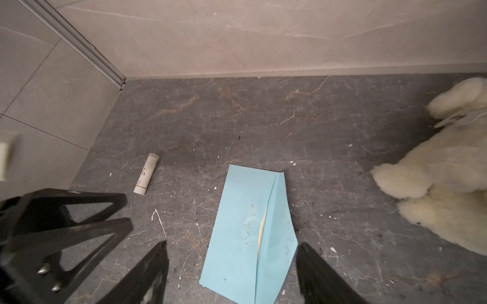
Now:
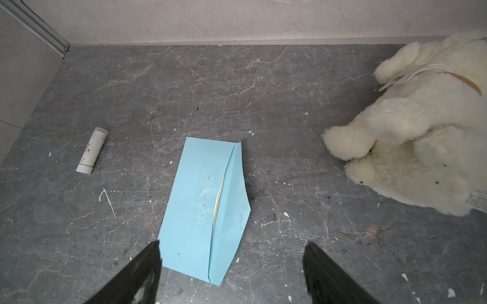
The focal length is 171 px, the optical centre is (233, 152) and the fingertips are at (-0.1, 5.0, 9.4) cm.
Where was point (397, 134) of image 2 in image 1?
[464, 184]
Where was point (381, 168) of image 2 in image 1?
[443, 212]
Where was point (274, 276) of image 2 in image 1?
out of view
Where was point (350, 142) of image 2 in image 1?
[406, 182]
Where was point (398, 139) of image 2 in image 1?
[467, 188]
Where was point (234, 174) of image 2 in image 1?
[277, 204]
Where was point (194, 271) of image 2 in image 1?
[240, 298]
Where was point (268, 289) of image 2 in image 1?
out of view
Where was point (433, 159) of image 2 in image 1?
out of view
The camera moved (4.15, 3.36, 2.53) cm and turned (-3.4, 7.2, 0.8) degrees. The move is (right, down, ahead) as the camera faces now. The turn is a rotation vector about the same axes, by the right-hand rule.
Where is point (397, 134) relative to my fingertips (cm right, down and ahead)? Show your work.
Same point in image 1: (464, 184)
Lens distortion: small, but non-square pixels can throw off triangulation
Depth ~ 18.2 cm
Right of the camera ~ 17.6 cm
Down from the camera ~ -1.7 cm
Offset = (right, down, depth) - fingertips = (17.6, -1.7, 18.2) - (-0.1, 5.0, 9.4) = (17.7, -6.7, 8.8) cm
Would the fingertips close on that exact spot? no
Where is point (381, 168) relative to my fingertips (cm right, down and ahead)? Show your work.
Same point in image 1: (443, 212)
Lens distortion: small, but non-square pixels can throw off triangulation
Depth ~ 22.9 cm
Right of the camera ~ 20.0 cm
Down from the camera ~ 2.0 cm
Offset = (right, down, depth) - fingertips = (20.0, 2.0, 22.9) - (-0.1, 5.0, 9.4) = (20.1, -3.0, 13.5) cm
Would the fingertips close on that exact spot? no
